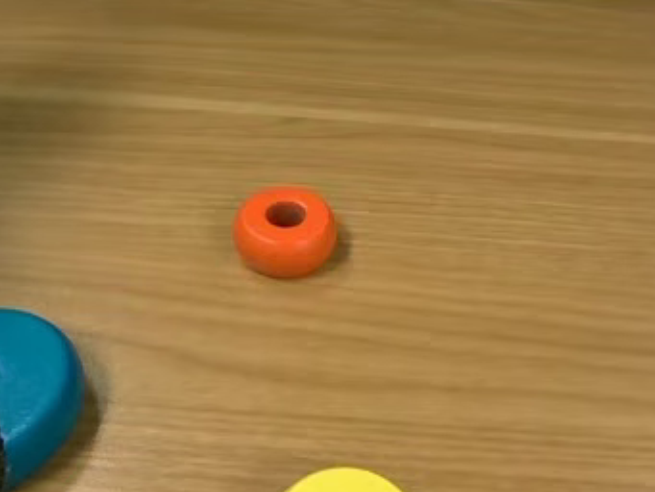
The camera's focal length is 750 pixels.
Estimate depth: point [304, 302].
30.9 centimetres
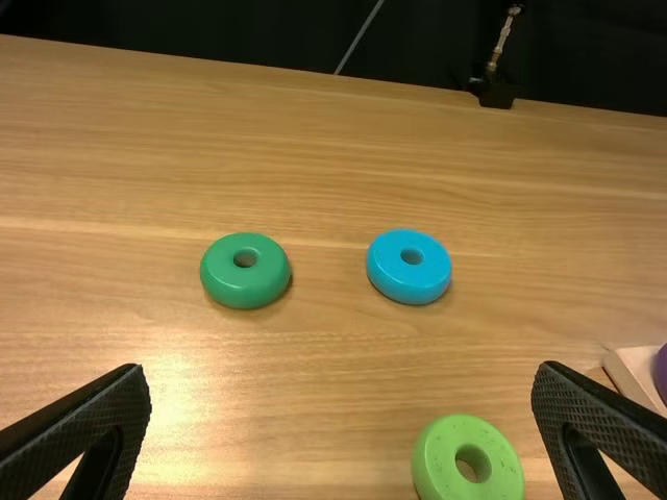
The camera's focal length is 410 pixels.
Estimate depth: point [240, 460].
19.3 centimetres
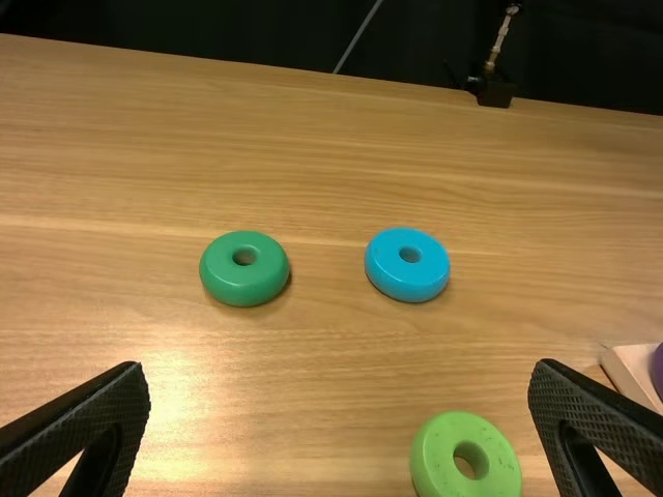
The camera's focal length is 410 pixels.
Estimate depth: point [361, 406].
22.1 centimetres
